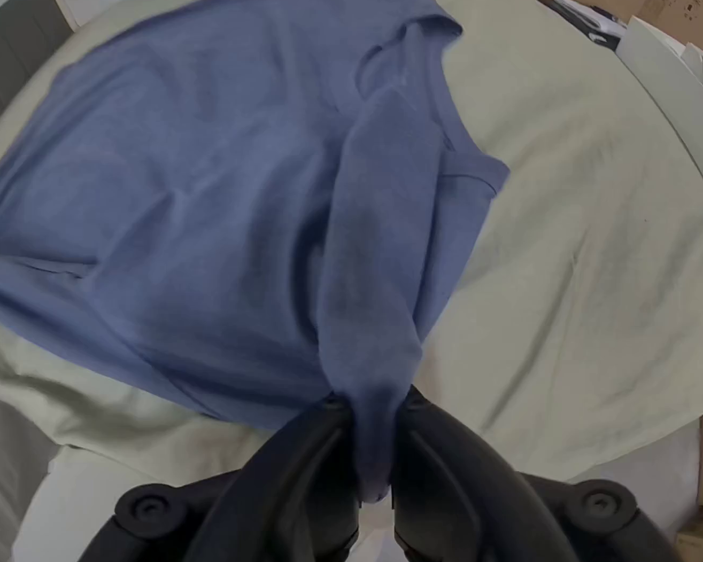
(1) Calculate the distance from the shirt at (204,158) to the spot at (531,145). Roughly is fine. Reply in plain English.
Solution: It comes to 20 cm.
(2) What is the depth value of the shirt at (204,158)? Roughly is fine. Reply in plain English.
Solution: Approximately 16 cm.
(3) I'd like to know which is nearer the camera: the spot at (563,311) or the spot at (169,202). Reply in plain English.
Solution: The spot at (563,311) is the nearer one.
(4) Between the spot at (524,366) and the spot at (298,171), which is at greater depth? Reply in plain English.
Solution: The spot at (298,171) is farther.
(5) What's the camera's distance to the spot at (533,262)? Roughly is fine. Reply in plain English.
Solution: 13 cm from the camera.
(6) Depth of the spot at (294,225) from the viewer? Roughly is fine. Reply in plain English.
Solution: I'd estimate 14 cm.
